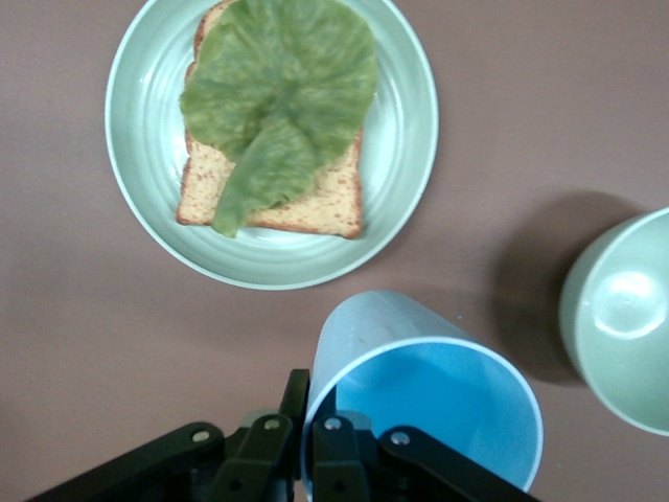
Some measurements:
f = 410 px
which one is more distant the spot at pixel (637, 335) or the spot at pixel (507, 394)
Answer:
the spot at pixel (637, 335)
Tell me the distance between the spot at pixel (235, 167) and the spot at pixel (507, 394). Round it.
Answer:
18 centimeters
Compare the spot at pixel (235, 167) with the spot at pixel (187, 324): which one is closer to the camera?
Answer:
the spot at pixel (235, 167)
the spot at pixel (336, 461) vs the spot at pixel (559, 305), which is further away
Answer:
the spot at pixel (559, 305)
